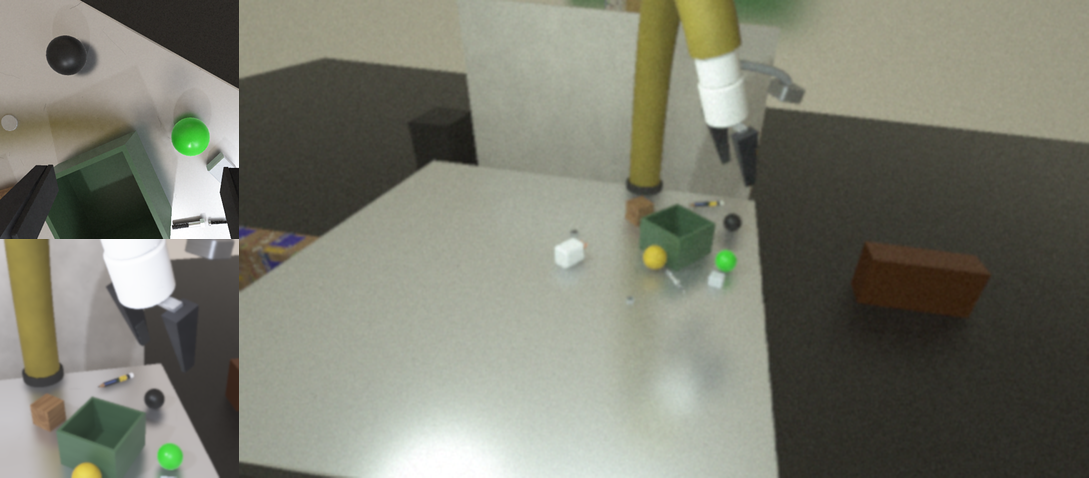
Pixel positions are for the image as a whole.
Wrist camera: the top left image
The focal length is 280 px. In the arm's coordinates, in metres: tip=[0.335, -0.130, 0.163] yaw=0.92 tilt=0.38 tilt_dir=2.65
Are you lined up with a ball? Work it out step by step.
Ball: at (190, 136)
Going straight down, the gripper lands at: (161, 121)
Error right in the picture ≈ 0.031 m
Error up in the picture ≈ -0.008 m
Picture right, in the arm's axes = (cos(yaw), sin(yaw)) = (cos(0.92), sin(0.92)) = (0.606, 0.796)
Picture up, in the arm's axes = (-sin(yaw), cos(yaw)) = (-0.796, 0.606)
Move = error right × picture right + error up × picture up = 0.031 × (0.606, 0.796) + (-0.008) × (-0.796, 0.606) = (0.025, 0.020) m
Target = tip + move = (0.335, -0.130) + (0.025, 0.020) = (0.360, -0.110) m
Distance to move = √(0.025² + 0.020²) = 0.032 m
Lined up (within 0.02 m)? 0.032 ≥ 0.02, so no
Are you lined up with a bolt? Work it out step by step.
Bolt: at (189, 224)
Going straight down, the gripper lands at: (161, 121)
Error right in the picture ≈ 0.034 m
Error up in the picture ≈ -0.117 m
Picture right, in the arm's axes = (cos(yaw), sin(yaw)) = (cos(0.92), sin(0.92)) = (0.606, 0.796)
Picture up, in the arm's axes = (-sin(yaw), cos(yaw)) = (-0.796, 0.606)
Move = error right × picture right + error up × picture up = 0.034 × (0.606, 0.796) + (-0.117) × (-0.796, 0.606) = (0.114, -0.044) m
Target = tip + move = (0.335, -0.130) + (0.114, -0.044) = (0.449, -0.174) m
Distance to move = √(0.114² + (-0.044)²) = 0.122 m
Lined up (within 0.02 m)? 0.122 ≥ 0.02, so no
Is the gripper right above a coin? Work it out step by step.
Coin: at (9, 122)
Going straight down, the gripper lands at: (161, 121)
Error right in the picture ≈ -0.173 m
Error up in the picture ≈ -0.004 m
Picture right, in the arm's axes = (cos(yaw), sin(yaw)) = (cos(0.92), sin(0.92)) = (0.606, 0.796)
Picture up, in the arm's axes = (-sin(yaw), cos(yaw)) = (-0.796, 0.606)
Move = error right × picture right + error up × picture up = -0.173 × (0.606, 0.796) + (-0.004) × (-0.796, 0.606) = (-0.102, -0.140) m
Target = tip + move = (0.335, -0.130) + (-0.102, -0.140) = (0.233, -0.270) m
Distance to move = √((-0.102)² + (-0.140)²) = 0.173 m
Lined up (within 0.02 m)? 0.173 ≥ 0.02, so no
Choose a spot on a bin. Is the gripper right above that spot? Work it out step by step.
Bin: at (110, 195)
Going straight down, the gripper lands at: (161, 121)
Error right in the picture ≈ -0.058 m
Error up in the picture ≈ -0.087 m
Picture right, in the arm's axes = (cos(yaw), sin(yaw)) = (cos(0.92), sin(0.92)) = (0.606, 0.796)
Picture up, in the arm's axes = (-sin(yaw), cos(yaw)) = (-0.796, 0.606)
Move = error right × picture right + error up × picture up = -0.058 × (0.606, 0.796) + (-0.087) × (-0.796, 0.606) = (0.034, -0.099) m
Target = tip + move = (0.335, -0.130) + (0.034, -0.099) = (0.369, -0.229) m
Distance to move = √(0.034² + (-0.099)²) = 0.105 m
Lined up (within 0.02 m)? 0.105 ≥ 0.02, so no
